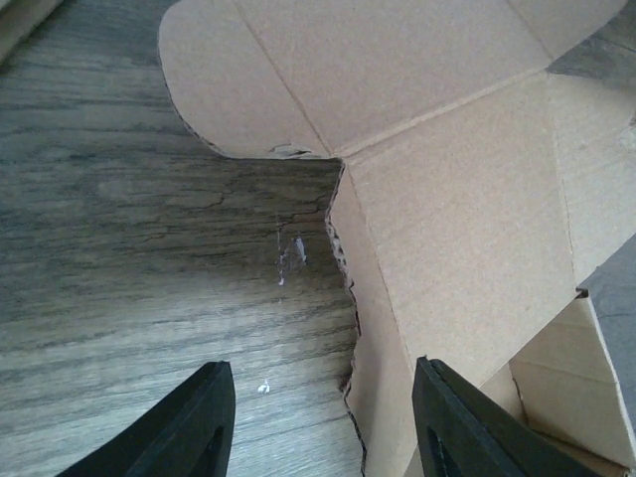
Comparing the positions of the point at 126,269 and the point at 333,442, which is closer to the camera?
the point at 126,269

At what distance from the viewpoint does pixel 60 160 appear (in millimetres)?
140

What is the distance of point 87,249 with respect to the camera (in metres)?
0.143

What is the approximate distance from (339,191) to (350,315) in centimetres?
10.3

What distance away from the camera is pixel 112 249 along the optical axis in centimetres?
14.7

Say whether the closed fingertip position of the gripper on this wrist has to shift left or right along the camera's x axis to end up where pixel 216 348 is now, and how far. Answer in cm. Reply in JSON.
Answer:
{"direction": "left", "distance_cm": 4.5}

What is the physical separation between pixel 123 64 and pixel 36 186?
2.23 inches

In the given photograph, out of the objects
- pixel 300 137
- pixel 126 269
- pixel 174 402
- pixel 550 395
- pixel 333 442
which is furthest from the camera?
pixel 550 395

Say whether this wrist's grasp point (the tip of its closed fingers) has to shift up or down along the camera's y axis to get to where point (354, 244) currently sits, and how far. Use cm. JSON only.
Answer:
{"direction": "up", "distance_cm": 3.4}

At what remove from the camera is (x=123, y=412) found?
147 mm

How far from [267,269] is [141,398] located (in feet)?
0.233

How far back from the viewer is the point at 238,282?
168mm

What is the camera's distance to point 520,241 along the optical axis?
5.91 inches

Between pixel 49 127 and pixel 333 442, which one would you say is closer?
pixel 49 127

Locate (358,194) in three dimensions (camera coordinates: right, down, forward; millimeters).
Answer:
(10, -13, 109)

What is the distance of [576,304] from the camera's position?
7.17 inches

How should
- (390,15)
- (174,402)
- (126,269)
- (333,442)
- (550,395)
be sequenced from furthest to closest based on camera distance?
(550,395), (333,442), (126,269), (390,15), (174,402)

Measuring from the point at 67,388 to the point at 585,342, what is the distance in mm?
226

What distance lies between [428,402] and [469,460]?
2.0cm

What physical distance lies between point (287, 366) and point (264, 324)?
0.075 ft

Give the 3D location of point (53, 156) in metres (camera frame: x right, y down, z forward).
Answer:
(-0.097, -0.031, 0.139)

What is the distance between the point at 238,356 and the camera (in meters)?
0.167

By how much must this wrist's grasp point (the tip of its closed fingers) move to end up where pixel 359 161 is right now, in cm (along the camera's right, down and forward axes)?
(1.0, -5.7, 1.4)

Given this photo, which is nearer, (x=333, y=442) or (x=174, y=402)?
(x=174, y=402)

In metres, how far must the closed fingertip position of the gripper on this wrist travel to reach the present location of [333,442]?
0.111

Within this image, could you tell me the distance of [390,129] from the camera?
115 millimetres

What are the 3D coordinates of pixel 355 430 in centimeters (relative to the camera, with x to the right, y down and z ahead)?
(1.7, 9.4, 19.3)
